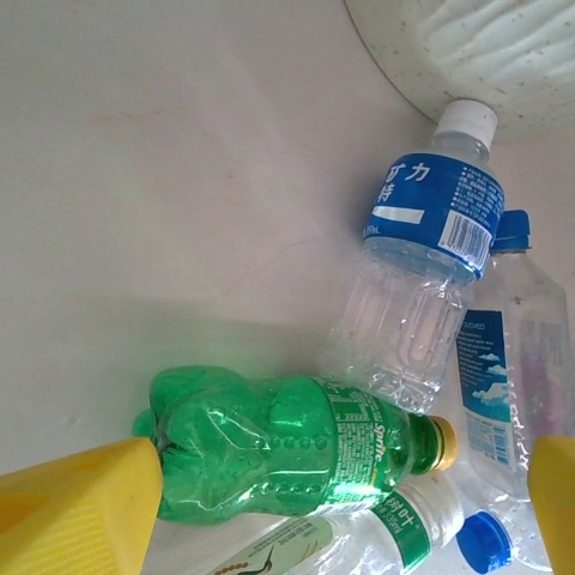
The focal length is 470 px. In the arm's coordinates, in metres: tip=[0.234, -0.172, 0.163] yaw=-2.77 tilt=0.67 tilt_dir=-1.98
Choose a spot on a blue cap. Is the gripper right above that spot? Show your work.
Blue cap: pixel (483, 538)
Spot straight below the gripper: (217, 381)
Gap right in the image ~ 0.158 m
Gap up in the image ~ -0.111 m
Image right, in the arm's axes = (cos(yaw), sin(yaw)) = (cos(-2.77), sin(-2.77)) = (-0.932, -0.363)
Image up, in the arm's axes = (-sin(yaw), cos(yaw)) = (0.363, -0.932)
Move = gap right * image right + gap up * image up = 0.158 * (-0.932, -0.363) + (-0.111) * (0.363, -0.932) = (-0.188, 0.046) m
New position = tip + move = (0.234, -0.172) + (-0.188, 0.046) = (0.046, -0.126) m
Distance to move = sqrt((-0.188)**2 + 0.046**2) = 0.194 m
Lined up (within 0.02 m)? 0.194 >= 0.02, so no
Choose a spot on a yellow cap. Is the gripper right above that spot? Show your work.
Yellow cap: pixel (448, 440)
Spot straight below the gripper: (217, 381)
Gap right in the image ~ 0.127 m
Gap up in the image ~ -0.047 m
Image right, in the arm's axes = (cos(yaw), sin(yaw)) = (cos(-2.77), sin(-2.77)) = (-0.932, -0.363)
Image up, in the arm's axes = (-sin(yaw), cos(yaw)) = (0.363, -0.932)
Move = gap right * image right + gap up * image up = 0.127 * (-0.932, -0.363) + (-0.047) * (0.363, -0.932) = (-0.135, -0.002) m
New position = tip + move = (0.234, -0.172) + (-0.135, -0.002) = (0.099, -0.174) m
Distance to move = sqrt((-0.135)**2 + (-0.002)**2) = 0.135 m
Lined up (within 0.02 m)? 0.135 >= 0.02, so no
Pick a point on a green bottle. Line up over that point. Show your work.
Green bottle: pixel (285, 446)
Spot straight below the gripper: (217, 381)
Gap right in the image ~ 0.023 m
Gap up in the image ~ -0.026 m
Image right, in the arm's axes = (cos(yaw), sin(yaw)) = (cos(-2.77), sin(-2.77)) = (-0.932, -0.363)
Image up, in the arm's axes = (-sin(yaw), cos(yaw)) = (0.363, -0.932)
Move = gap right * image right + gap up * image up = 0.023 * (-0.932, -0.363) + (-0.026) * (0.363, -0.932) = (-0.031, 0.016) m
New position = tip + move = (0.234, -0.172) + (-0.031, 0.016) = (0.203, -0.156) m
Distance to move = sqrt((-0.031)**2 + 0.016**2) = 0.035 m
Already lined up (within 0.02 m)? 0.035 >= 0.02, so no
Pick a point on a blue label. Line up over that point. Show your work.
Blue label: pixel (437, 203)
Spot straight below the gripper: (217, 381)
Gap right in the image ~ 0.098 m
Gap up in the image ~ 0.073 m
Image right, in the arm's axes = (cos(yaw), sin(yaw)) = (cos(-2.77), sin(-2.77)) = (-0.932, -0.363)
Image up, in the arm's axes = (-sin(yaw), cos(yaw)) = (0.363, -0.932)
Move = gap right * image right + gap up * image up = 0.098 * (-0.932, -0.363) + 0.073 * (0.363, -0.932) = (-0.065, -0.104) m
New position = tip + move = (0.234, -0.172) + (-0.065, -0.104) = (0.169, -0.276) m
Distance to move = sqrt((-0.065)**2 + (-0.104)**2) = 0.123 m
Already lined up (within 0.02 m)? 0.123 >= 0.02, so no
